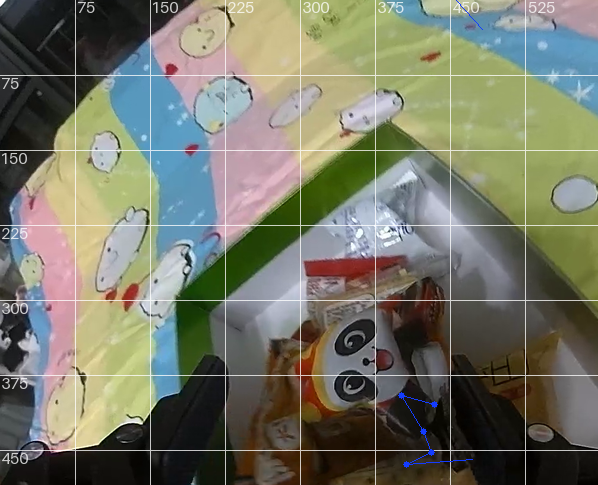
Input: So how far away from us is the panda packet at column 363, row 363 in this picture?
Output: 0.113 metres
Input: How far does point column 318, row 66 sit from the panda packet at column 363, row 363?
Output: 0.488 metres
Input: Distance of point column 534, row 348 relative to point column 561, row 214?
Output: 0.106 metres
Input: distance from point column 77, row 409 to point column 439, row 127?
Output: 0.577 metres
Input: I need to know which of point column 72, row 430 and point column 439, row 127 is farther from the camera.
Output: point column 72, row 430
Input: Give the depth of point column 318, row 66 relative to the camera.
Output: 0.498 metres
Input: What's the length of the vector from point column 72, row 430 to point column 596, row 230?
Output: 0.631 metres
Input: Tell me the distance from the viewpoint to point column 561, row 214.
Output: 0.191 metres
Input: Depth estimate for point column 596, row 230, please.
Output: 0.170 metres
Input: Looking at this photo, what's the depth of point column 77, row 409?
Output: 0.422 metres
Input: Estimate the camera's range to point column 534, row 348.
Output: 0.137 metres
